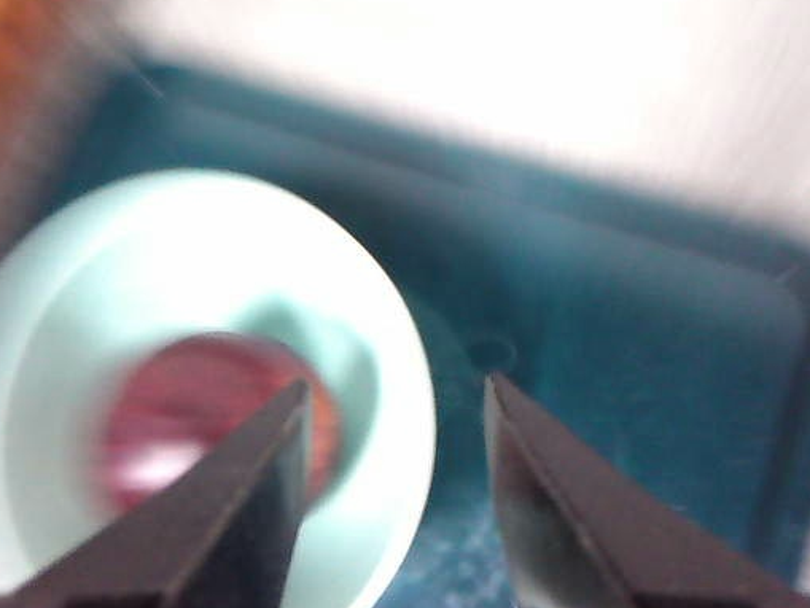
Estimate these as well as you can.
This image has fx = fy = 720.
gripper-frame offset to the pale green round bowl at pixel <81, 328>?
Left by 91 mm, down by 30 mm and forward by 80 mm
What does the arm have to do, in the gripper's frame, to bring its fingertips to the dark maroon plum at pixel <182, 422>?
Left by 58 mm, down by 47 mm and forward by 59 mm
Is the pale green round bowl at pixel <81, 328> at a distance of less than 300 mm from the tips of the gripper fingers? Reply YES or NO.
YES
